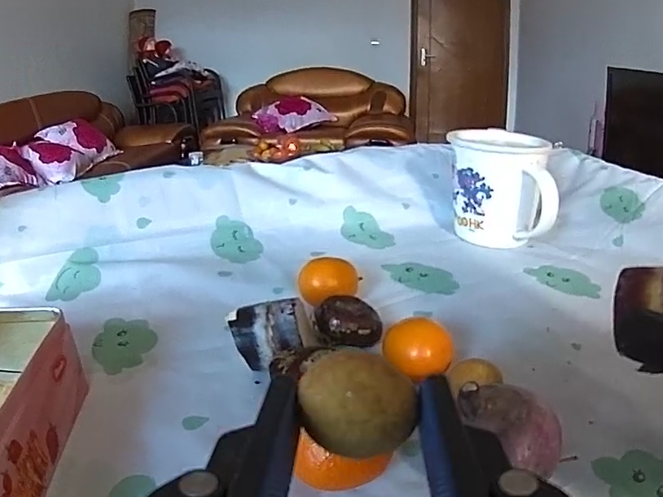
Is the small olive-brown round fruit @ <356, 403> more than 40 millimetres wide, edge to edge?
no
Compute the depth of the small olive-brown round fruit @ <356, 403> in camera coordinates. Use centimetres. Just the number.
10.5
